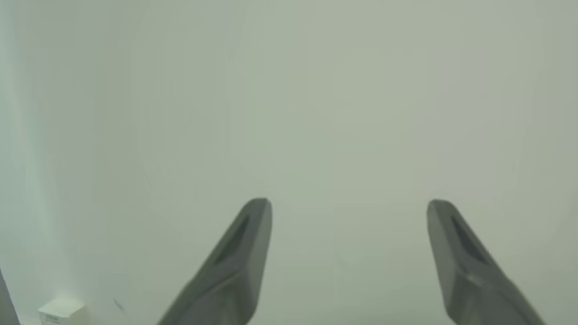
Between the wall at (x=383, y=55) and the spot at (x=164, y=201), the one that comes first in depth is the wall at (x=383, y=55).
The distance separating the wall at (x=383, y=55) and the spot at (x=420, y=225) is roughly 9.1 in.
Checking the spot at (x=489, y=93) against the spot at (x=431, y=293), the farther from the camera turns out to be the spot at (x=431, y=293).
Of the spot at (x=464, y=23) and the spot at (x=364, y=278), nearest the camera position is the spot at (x=464, y=23).
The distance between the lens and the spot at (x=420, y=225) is 20.3 in.
